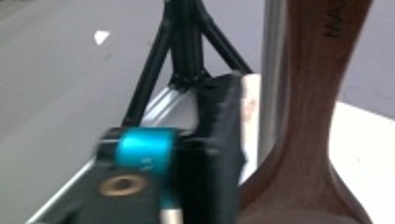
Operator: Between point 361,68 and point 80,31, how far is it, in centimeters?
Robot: 109 cm.
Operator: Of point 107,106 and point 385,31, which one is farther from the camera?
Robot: Point 385,31.
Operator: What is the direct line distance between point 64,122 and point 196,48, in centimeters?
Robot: 46 cm.
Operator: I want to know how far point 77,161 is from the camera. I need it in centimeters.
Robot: 135 cm.
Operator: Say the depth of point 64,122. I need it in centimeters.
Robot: 146 cm.
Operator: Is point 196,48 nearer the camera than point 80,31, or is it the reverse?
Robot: Point 196,48.
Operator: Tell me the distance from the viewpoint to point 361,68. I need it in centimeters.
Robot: 160 cm.
